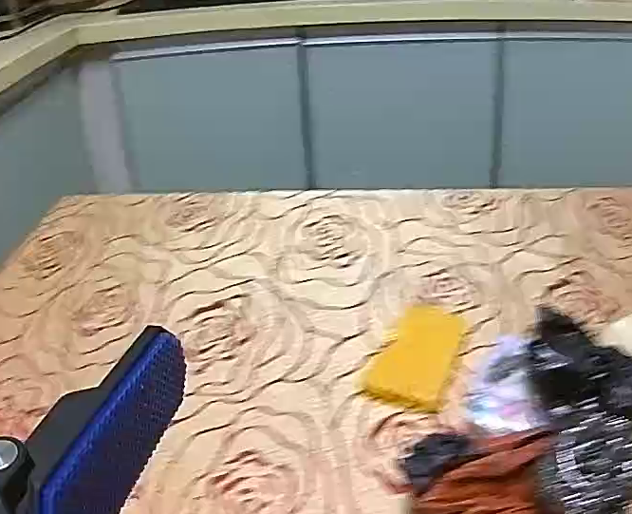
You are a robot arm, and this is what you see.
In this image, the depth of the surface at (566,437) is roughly 0.210 meters.
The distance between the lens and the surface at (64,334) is 0.409 meters.
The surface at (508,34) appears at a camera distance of 0.954 meters.
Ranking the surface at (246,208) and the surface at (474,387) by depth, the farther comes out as the surface at (246,208).
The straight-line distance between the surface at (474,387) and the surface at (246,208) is 0.308 meters.
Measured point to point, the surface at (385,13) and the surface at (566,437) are 0.890 meters apart.
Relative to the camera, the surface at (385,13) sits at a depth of 0.949 meters.
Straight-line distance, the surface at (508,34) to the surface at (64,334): 0.887 meters.
